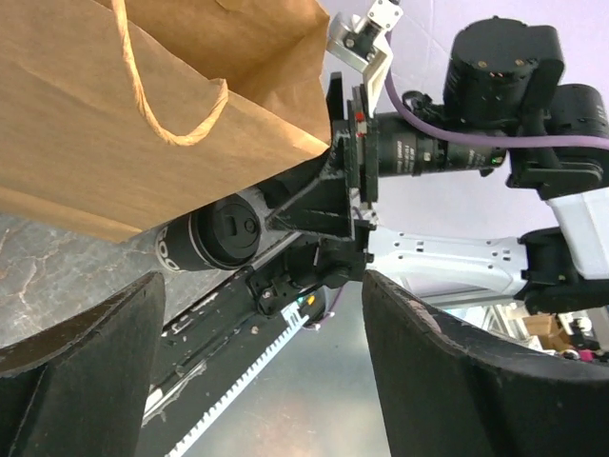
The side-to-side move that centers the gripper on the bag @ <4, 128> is 15.7 centimetres to the left.
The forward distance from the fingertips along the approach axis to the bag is 12.5 centimetres.
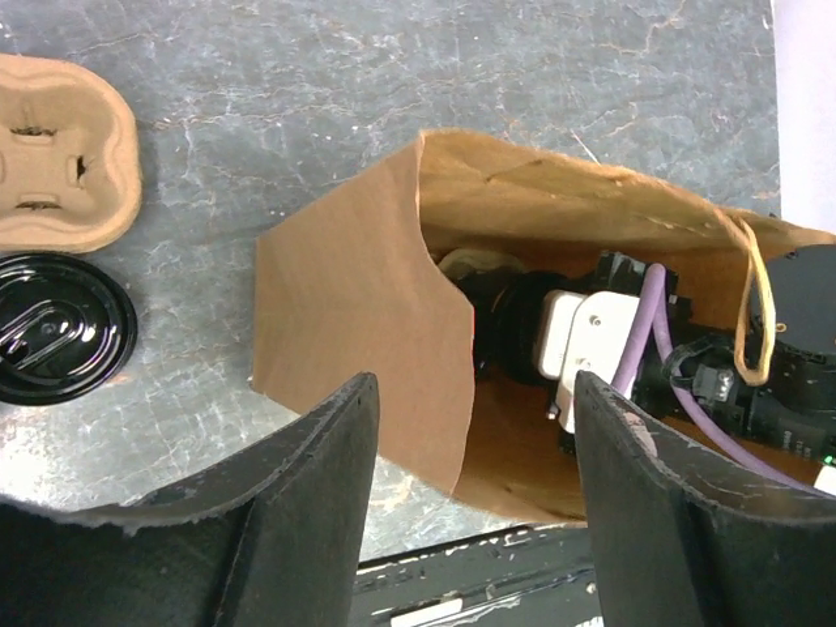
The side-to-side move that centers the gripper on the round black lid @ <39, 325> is 26.2 centimetres to the left.
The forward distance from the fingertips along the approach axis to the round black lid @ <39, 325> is 12.9 centimetres.
